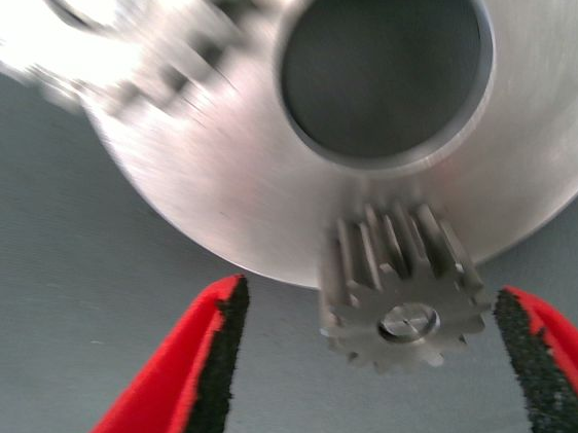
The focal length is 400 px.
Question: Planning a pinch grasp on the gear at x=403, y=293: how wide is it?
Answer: About 0.038 metres

